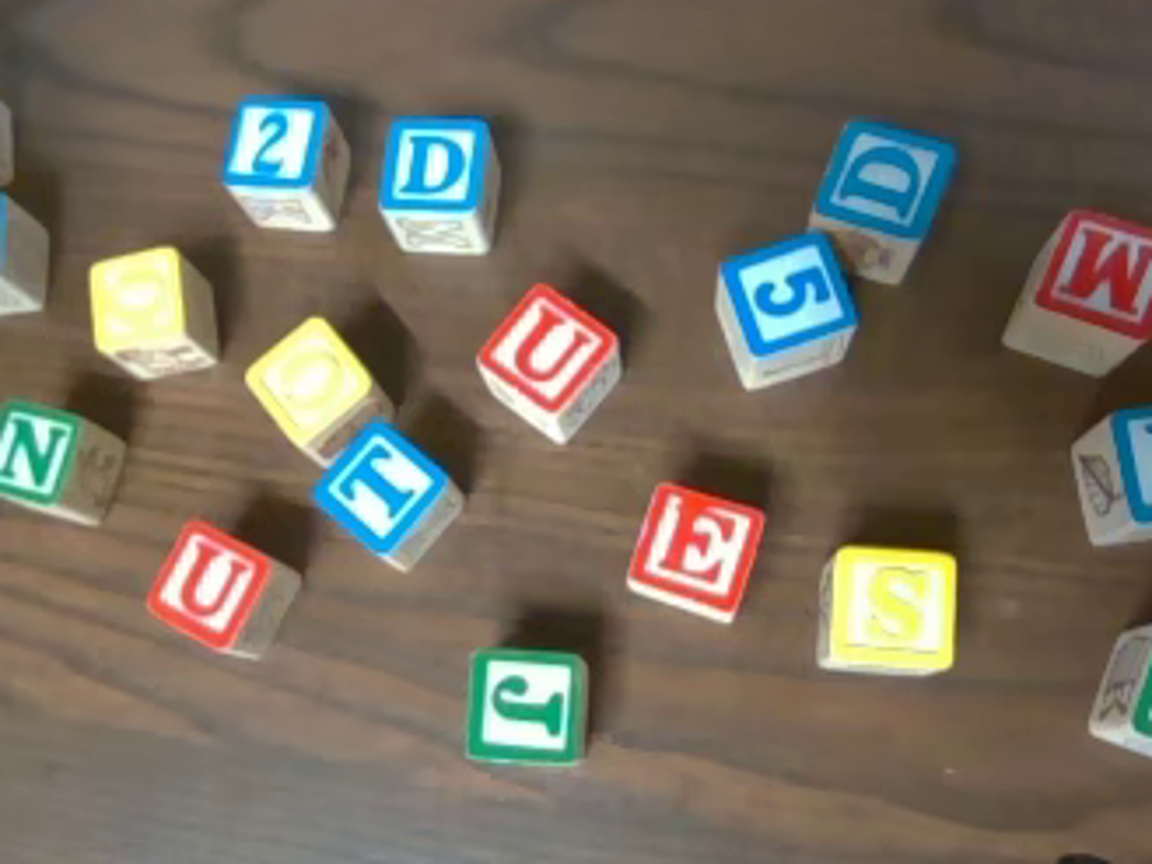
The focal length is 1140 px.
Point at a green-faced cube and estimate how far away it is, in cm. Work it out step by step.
Position in the image: (530, 683)
Edges: (470, 708), (586, 708)
Apparent span = 586 - 470 = 116 px
Actual span: about 3.1 cm
Distance = focal length * actual span / apparent span = 1140 * 3.1 / 116 = 30.5 cm
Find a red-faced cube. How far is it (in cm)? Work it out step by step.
Position in the image: (695, 540)
Edges: (639, 535), (750, 568)
Apparent span = sqrt((750 - 639)^2 + (568 - 535)^2) = 116 px
Actual span: about 3.0 cm
Distance = focal length * actual span / apparent span = 1140 * 3.0 / 116 = 29.5 cm
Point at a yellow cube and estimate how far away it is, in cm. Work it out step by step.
Position in the image: (891, 589)
Edges: (822, 606), (955, 615)
Apparent span = sqrt((955 - 822)^2 + (615 - 606)^2) = 133 px
Actual span: about 3.3 cm
Distance = focal length * actual span / apparent span = 1140 * 3.3 / 133 = 28.3 cm
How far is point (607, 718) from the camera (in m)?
0.33
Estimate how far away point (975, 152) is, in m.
0.34
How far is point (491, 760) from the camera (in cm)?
33.8
